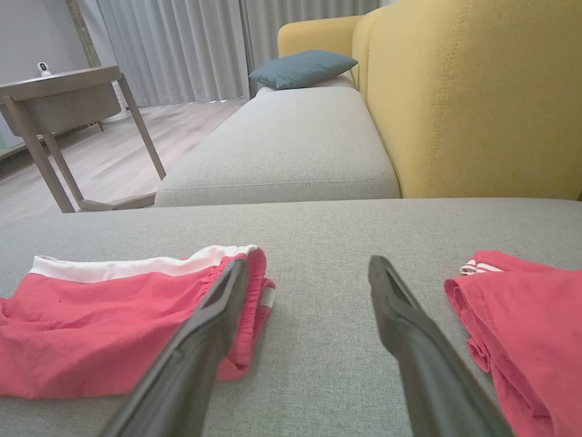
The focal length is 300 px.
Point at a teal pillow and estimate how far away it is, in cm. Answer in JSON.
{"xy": [302, 68], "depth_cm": 153.9}
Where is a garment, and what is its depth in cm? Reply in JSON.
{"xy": [68, 340], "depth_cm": 20.6}
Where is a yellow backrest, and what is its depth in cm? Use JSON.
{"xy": [499, 73], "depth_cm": 42.8}
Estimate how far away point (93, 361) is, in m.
0.197
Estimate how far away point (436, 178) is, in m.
0.545
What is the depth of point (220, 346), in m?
0.080
